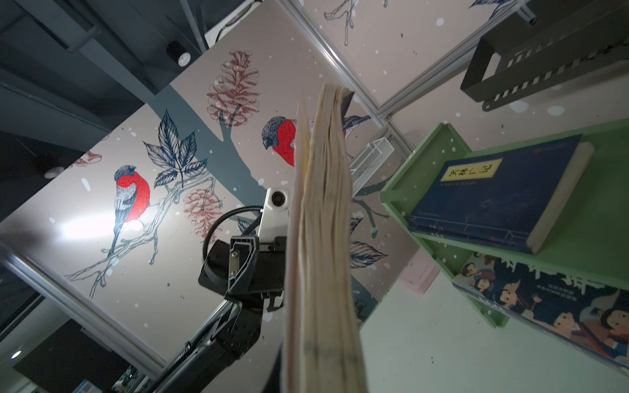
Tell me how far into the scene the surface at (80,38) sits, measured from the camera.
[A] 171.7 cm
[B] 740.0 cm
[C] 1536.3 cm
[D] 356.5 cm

A

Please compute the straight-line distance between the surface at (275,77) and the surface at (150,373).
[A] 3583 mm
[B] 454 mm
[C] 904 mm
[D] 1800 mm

C

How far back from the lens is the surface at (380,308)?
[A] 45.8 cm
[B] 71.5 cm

B

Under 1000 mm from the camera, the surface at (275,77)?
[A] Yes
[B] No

A

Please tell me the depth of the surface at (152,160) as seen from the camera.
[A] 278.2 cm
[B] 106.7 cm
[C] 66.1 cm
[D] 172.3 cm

C

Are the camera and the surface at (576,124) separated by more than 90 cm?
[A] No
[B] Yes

A

